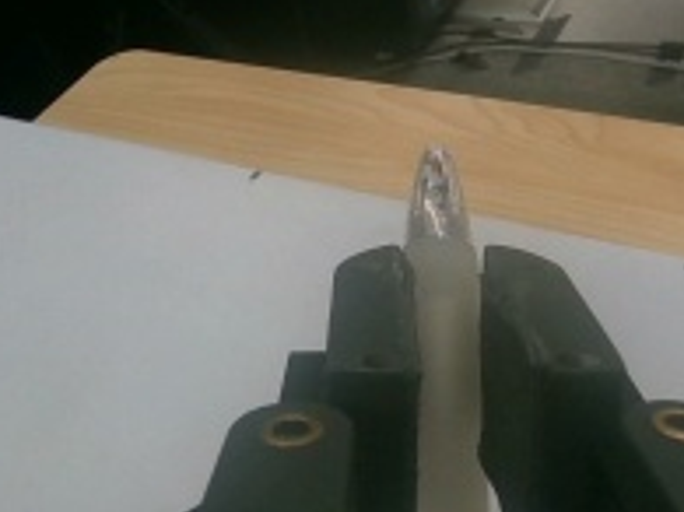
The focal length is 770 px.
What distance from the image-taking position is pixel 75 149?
0.424 metres

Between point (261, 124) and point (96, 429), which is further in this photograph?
point (261, 124)

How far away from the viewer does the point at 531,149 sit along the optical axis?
373mm

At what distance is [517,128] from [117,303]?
211 millimetres

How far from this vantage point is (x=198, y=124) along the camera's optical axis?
17.64 inches

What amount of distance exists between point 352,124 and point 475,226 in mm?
125

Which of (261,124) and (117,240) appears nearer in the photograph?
(117,240)

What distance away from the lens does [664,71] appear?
152.1 centimetres

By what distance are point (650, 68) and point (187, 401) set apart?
4.906 feet

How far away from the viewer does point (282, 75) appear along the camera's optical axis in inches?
18.39

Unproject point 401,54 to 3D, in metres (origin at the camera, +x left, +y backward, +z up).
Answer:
(-0.136, -1.729, 0.445)

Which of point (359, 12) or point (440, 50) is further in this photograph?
point (440, 50)

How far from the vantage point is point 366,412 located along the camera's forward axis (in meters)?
0.075

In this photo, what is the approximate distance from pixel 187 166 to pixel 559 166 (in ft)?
0.596

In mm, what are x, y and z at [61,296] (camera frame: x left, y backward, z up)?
(123, -344, -18)

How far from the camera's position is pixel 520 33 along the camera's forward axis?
1731 millimetres

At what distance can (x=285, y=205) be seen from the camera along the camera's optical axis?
353mm

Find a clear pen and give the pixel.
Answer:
(447,426)
